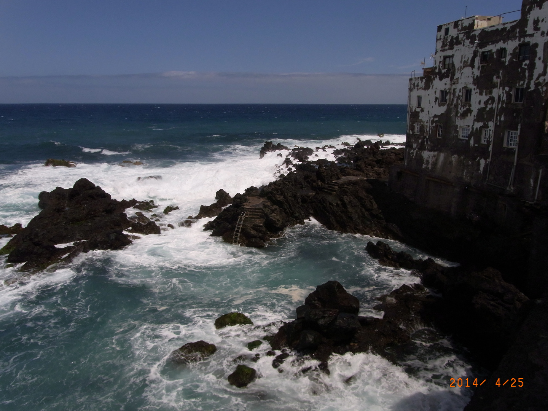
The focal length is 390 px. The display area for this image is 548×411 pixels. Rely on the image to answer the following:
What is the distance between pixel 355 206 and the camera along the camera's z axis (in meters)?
27.3

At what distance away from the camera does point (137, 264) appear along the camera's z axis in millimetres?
21812

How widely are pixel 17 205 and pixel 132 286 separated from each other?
55.2 feet

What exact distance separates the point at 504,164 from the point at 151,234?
21052 mm

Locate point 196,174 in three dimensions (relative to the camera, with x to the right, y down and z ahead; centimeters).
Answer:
(-716, -288, 3659)

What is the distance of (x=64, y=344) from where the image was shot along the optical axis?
1513 cm

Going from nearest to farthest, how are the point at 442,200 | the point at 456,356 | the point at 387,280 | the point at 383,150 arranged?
1. the point at 456,356
2. the point at 387,280
3. the point at 442,200
4. the point at 383,150

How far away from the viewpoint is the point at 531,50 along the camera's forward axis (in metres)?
18.8

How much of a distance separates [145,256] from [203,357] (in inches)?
406

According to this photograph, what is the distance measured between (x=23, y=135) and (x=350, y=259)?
6567 centimetres

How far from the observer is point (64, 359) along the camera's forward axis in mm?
14289

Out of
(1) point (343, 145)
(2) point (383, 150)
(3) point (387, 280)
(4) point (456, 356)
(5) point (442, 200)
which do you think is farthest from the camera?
(1) point (343, 145)

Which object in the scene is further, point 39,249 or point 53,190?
point 53,190

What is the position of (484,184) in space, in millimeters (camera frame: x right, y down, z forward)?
(11419, -1147, 21391)

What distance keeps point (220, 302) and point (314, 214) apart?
12997mm

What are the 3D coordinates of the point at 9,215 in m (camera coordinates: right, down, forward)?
(-18.93, 0.69, 28.17)

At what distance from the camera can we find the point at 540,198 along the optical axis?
60.5 feet

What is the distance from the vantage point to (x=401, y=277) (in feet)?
64.9

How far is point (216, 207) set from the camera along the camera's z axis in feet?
97.6

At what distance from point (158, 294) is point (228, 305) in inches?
142

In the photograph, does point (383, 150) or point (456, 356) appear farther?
point (383, 150)

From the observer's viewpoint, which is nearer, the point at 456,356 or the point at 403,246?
the point at 456,356

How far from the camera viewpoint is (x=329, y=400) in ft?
39.8
